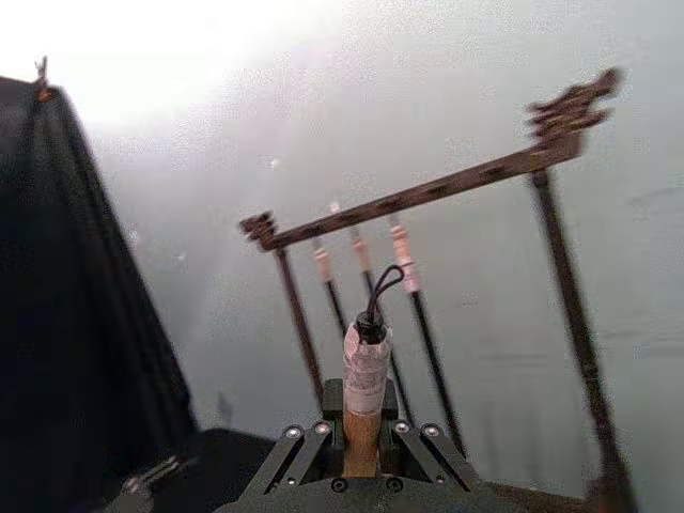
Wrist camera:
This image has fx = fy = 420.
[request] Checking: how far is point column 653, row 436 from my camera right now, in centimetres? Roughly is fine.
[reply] Approx. 35 cm.
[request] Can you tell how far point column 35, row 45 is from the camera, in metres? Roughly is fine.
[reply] Approx. 0.96 m.
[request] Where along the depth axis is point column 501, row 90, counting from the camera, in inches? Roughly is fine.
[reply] Approx. 14 in.
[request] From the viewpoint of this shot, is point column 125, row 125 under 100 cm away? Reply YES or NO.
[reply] YES.
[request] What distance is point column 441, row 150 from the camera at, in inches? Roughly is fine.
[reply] Approx. 16 in.
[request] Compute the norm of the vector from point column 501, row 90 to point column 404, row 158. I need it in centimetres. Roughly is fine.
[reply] Approx. 11 cm.
